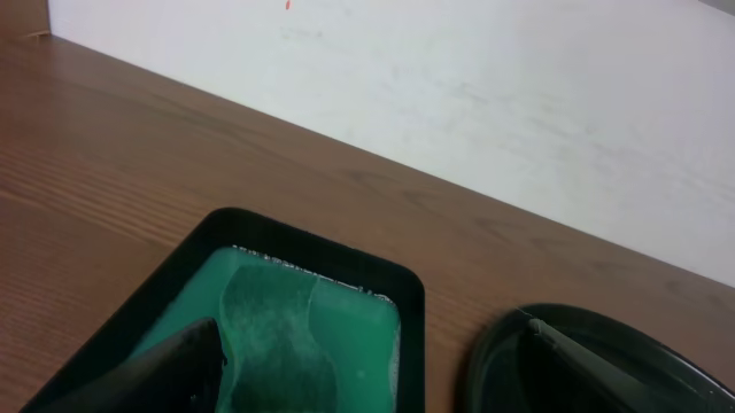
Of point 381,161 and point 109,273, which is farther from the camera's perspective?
point 381,161

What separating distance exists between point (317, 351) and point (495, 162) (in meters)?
0.439

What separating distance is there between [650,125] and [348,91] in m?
0.440

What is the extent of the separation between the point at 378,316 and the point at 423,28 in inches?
15.14

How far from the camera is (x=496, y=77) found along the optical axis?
51.9 centimetres

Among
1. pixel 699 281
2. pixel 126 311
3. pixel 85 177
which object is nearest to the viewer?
pixel 126 311

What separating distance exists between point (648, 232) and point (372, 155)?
1.555ft

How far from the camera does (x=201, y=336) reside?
0.279ft

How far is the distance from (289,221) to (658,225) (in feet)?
1.957

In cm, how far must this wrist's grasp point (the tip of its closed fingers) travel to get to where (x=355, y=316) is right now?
21.9

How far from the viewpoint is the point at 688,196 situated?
577mm

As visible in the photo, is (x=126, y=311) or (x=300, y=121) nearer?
(x=126, y=311)

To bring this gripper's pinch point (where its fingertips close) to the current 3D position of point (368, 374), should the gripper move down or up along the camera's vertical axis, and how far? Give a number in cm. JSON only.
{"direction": "down", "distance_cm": 8.7}

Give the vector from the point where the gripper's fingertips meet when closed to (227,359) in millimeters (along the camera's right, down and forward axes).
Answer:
(-85, 60, 131)

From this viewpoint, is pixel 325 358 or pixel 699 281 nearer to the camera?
pixel 325 358

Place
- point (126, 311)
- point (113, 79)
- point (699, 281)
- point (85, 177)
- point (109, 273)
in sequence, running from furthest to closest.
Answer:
point (699, 281) → point (113, 79) → point (85, 177) → point (109, 273) → point (126, 311)

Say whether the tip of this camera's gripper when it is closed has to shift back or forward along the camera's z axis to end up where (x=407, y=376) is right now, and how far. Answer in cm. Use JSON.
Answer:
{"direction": "forward", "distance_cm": 16.9}

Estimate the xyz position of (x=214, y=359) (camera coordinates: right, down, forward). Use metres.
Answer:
(-0.039, 0.038, 0.092)

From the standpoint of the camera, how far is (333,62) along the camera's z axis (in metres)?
0.533

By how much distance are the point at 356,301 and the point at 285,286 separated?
0.235 feet

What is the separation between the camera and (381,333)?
30.2 cm

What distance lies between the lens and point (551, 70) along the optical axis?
508mm

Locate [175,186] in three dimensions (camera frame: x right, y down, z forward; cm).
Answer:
(-19.7, -2.1, 37.6)

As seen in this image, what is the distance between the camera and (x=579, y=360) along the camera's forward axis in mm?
71

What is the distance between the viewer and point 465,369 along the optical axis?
308 millimetres

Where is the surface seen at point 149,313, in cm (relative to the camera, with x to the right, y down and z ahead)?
(-14.3, 7.0, 24.1)

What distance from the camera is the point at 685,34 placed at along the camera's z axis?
18.78 inches
